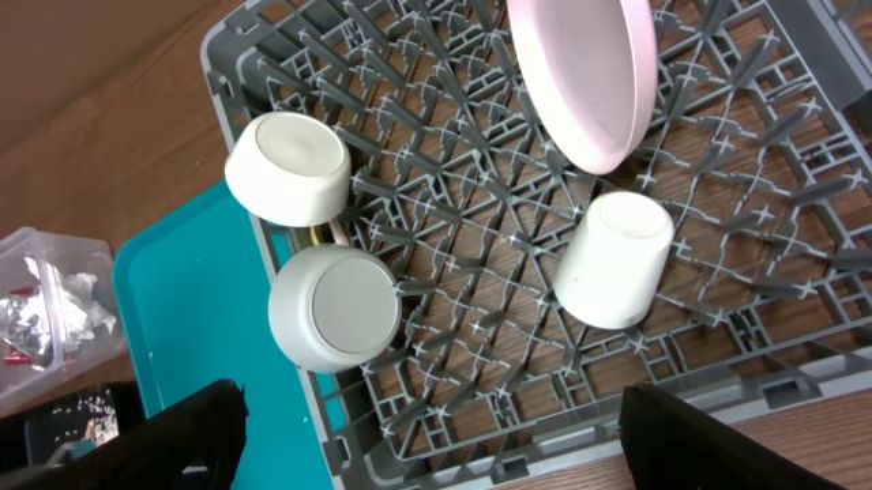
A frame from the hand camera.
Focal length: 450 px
Would you need to slide right to line up with the grey rack at <480, 409>? Reply YES or NO. YES
how far forward along the gripper's pointing direction is the grey rack at <480, 409> relative to the finger tips
I need it in centimetres. Just the number. 23.9
To center the gripper's aim on the grey rack at <480, 409>, which vertical direction in the camera picture? down
